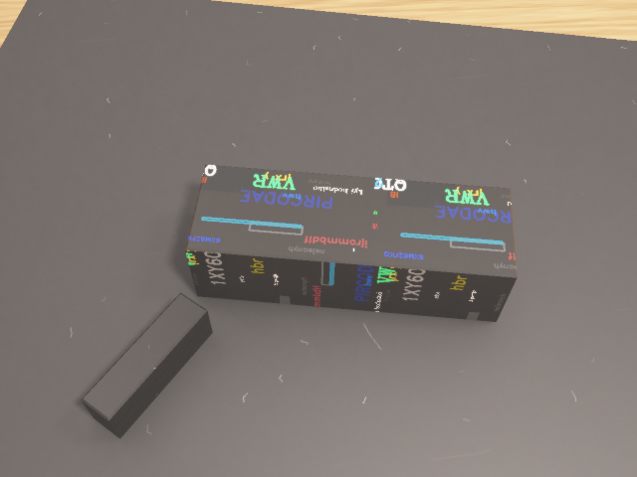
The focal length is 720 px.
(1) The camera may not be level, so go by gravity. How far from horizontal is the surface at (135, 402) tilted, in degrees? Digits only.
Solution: 90
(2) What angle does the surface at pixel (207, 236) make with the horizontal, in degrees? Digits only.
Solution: 0
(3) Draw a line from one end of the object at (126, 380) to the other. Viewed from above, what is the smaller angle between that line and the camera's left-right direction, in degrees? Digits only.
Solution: 55
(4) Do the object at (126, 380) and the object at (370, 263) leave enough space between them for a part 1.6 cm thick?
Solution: No
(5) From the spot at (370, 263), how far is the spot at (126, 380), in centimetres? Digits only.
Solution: 11.0
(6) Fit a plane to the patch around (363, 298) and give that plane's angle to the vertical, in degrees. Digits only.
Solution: 0
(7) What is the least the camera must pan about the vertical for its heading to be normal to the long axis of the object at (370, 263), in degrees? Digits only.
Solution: 5
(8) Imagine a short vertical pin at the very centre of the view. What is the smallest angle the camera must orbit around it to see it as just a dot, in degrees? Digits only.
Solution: 34
